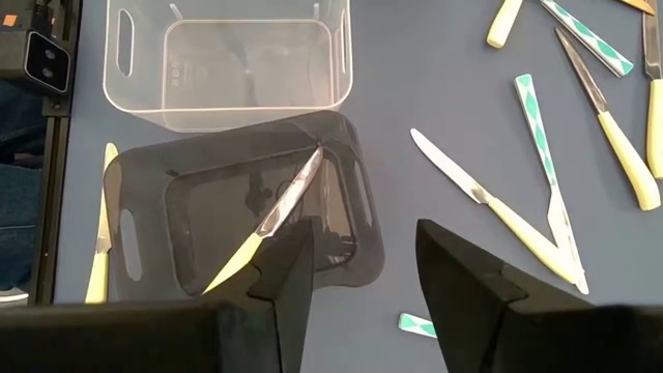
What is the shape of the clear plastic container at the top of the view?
The clear container is rectangular with rounded corners.

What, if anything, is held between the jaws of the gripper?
Nothing is held.

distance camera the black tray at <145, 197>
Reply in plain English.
From the viewpoint of this photo, the black tray at <145, 197> is 32.6 cm away.

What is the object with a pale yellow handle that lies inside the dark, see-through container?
It is a knife with a metal blade.

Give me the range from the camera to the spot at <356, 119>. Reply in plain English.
Relative to the camera, the spot at <356, 119> sits at a depth of 35.7 cm.

